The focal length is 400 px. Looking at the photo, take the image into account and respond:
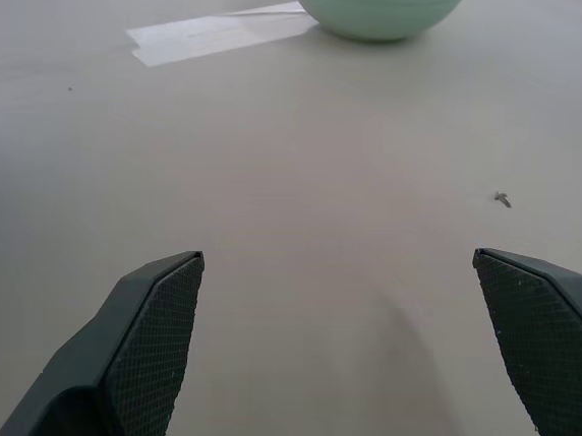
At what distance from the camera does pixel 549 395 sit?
7.0cm

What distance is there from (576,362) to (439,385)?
0.06m

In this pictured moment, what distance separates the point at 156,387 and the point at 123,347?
0.045ft

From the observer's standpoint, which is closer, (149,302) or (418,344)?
(149,302)

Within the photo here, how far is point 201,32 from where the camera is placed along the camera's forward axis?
1.040 feet

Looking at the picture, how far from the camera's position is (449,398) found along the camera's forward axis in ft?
0.36

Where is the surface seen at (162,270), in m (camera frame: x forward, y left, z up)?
(0.083, 0.026, -0.011)

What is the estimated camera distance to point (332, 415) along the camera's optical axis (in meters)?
0.10

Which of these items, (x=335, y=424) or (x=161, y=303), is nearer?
(x=161, y=303)

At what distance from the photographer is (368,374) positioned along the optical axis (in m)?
0.12

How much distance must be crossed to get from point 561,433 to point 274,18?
347 mm

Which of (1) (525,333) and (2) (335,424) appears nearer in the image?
(1) (525,333)

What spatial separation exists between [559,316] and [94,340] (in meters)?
0.08

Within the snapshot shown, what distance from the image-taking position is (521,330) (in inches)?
3.16

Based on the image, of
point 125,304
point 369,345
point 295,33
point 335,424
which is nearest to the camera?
point 125,304

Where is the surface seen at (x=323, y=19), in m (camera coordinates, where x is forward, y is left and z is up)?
(0.275, -0.022, 0.136)

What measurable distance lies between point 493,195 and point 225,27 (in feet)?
0.82

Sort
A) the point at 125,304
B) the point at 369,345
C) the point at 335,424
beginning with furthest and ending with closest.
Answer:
the point at 369,345 → the point at 335,424 → the point at 125,304

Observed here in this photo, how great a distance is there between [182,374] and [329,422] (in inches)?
1.69

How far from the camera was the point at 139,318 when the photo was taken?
6.7 cm

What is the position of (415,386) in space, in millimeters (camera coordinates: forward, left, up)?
(113, -36, -49)

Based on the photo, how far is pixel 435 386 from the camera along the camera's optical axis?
4.43 inches

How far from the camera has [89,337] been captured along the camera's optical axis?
6.4 centimetres
